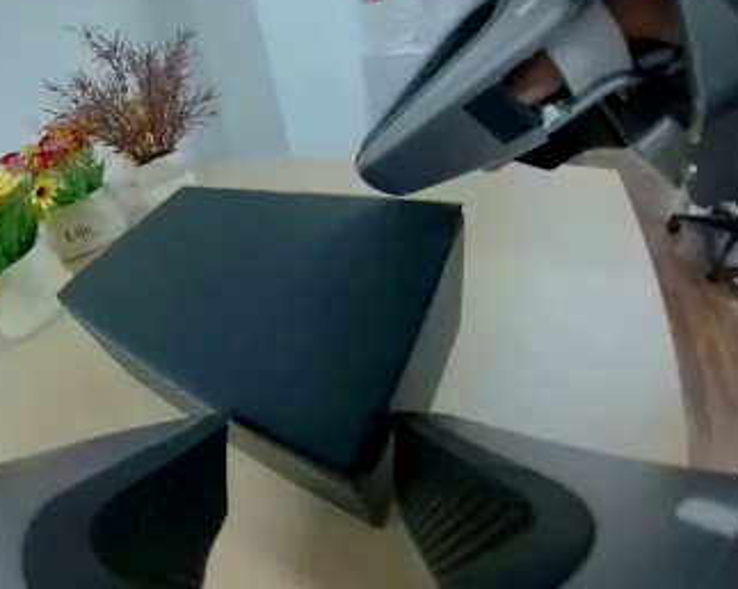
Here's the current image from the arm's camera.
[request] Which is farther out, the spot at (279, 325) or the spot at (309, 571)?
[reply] The spot at (309, 571)
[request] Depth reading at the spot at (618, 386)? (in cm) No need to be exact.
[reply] 20 centimetres
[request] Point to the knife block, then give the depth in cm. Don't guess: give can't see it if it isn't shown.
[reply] can't see it
